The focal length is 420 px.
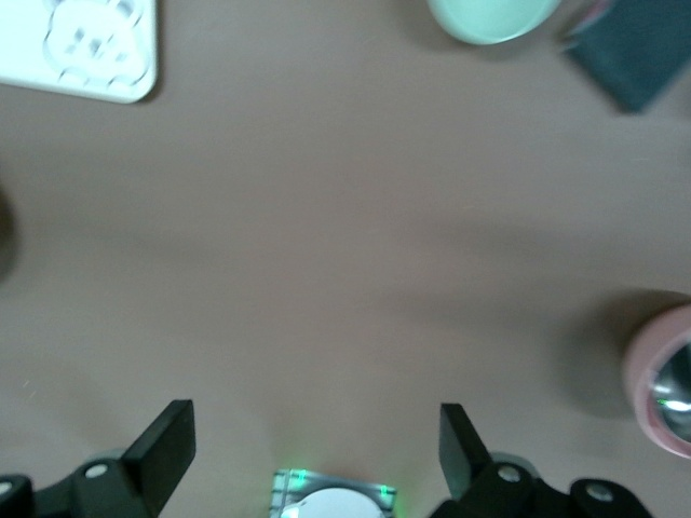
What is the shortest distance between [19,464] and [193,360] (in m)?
0.38

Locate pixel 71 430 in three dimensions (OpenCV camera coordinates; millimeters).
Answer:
(-432, 265, 646)

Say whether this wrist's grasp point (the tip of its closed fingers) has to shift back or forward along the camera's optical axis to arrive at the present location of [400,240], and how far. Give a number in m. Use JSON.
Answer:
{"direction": "forward", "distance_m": 0.350}

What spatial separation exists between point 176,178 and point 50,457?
1.718ft

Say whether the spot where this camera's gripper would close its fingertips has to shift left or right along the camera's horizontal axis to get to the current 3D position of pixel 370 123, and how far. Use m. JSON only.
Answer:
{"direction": "right", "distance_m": 0.036}

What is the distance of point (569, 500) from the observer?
9.9 cm

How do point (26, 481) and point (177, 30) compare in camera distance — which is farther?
point (177, 30)

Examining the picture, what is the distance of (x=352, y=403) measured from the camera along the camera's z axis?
59.6 centimetres

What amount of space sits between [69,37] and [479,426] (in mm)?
708

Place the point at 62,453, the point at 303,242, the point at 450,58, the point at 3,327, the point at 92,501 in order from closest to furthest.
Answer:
the point at 92,501, the point at 450,58, the point at 303,242, the point at 3,327, the point at 62,453

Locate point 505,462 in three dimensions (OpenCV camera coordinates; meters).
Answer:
(0.041, 0.053, 0.109)

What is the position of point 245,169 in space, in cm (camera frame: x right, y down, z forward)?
(-12.2, -10.8, 49.6)

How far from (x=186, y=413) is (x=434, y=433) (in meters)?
0.53

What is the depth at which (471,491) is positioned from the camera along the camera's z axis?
9.9 centimetres

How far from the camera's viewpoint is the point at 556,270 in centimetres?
51.3

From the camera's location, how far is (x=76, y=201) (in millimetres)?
523

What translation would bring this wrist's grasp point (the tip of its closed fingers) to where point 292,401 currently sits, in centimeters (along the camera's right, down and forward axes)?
(-7.0, 14.4, 43.8)

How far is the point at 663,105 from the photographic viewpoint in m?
0.45

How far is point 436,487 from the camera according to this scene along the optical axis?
25.13 inches

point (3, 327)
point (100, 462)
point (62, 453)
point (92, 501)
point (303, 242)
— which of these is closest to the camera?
point (92, 501)

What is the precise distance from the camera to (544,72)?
44.2cm

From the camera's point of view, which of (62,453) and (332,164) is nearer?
(332,164)

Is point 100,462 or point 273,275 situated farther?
point 273,275

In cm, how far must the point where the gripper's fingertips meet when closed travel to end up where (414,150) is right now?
37.4

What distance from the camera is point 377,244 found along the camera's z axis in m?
0.52

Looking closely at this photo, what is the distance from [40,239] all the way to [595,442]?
31.99 inches

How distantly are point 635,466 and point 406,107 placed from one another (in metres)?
0.60
